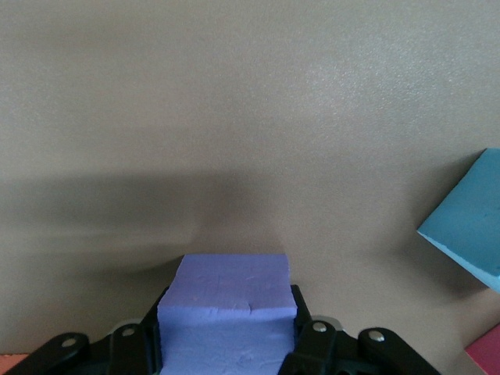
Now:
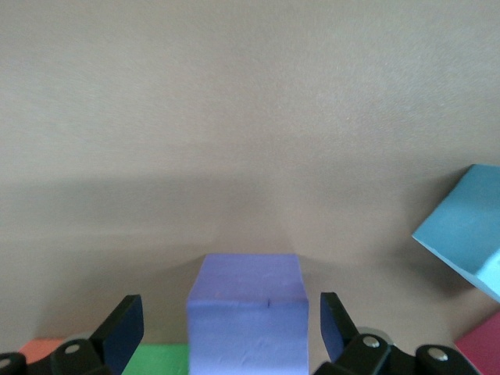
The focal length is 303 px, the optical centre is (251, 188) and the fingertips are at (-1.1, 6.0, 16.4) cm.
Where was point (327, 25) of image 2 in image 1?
out of view
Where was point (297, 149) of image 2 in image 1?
[285, 134]
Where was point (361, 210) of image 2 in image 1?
[359, 203]
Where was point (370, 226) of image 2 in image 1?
[370, 220]
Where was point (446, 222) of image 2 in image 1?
[456, 214]
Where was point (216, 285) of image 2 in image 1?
[193, 289]
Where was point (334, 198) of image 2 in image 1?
[329, 190]
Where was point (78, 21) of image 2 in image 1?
out of view
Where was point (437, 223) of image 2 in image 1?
[445, 215]
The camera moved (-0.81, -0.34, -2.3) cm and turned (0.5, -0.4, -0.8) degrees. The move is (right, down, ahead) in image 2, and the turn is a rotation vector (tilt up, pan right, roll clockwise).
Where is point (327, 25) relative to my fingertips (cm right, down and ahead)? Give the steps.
Match in image 1: out of view, so can't triangulate
Estimated depth ≈ 17.5 cm
Right of the camera = (x - centre x) * depth / focal length = (327 - 251) * 17.5 / 303 = 4.4 cm
Down from the camera = (y - centre y) * depth / focal length = (25 - 188) * 17.5 / 303 = -9.4 cm
From the fingertips = (right, down, depth) - fingertips = (4.4, -9.4, 17.5) - (-1.1, 6.0, 16.4) = (5.5, -15.4, 1.1) cm
Would closing now pinch that exact spot? no
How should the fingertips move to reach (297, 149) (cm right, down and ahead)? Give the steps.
Match in image 1: (285, 134)
Lens distortion: small
Corrected for the turn = (285, 134) rotated by (-0.5, 0.4, 0.8) degrees = (288, 137)
Disparity in y = 137 - 149 = -12 px
Pixels from centre = 137 - 188 = -51 px
Depth = (focal length * move down - pixels from centre * move ahead) / disparity = (303 * (-0.34) - (-51) * (-2.3)) / (-12) = (-103.02 - 117.3) / (-12) = -220.32 / (-12) = 18.4 cm
Right of the camera = (x - centre x) * depth / focal length = (297 - 251) * 18.4 / 303 = 2.8 cm
Down from the camera = (y - centre y) * depth / focal length = (149 - 188) * 18.4 / 303 = -2.4 cm
From the fingertips = (right, down, depth) - fingertips = (2.8, -2.4, 18.4) - (-1.1, 6.0, 16.4) = (3.9, -8.4, 2.0) cm
Would closing now pinch that exact spot? no
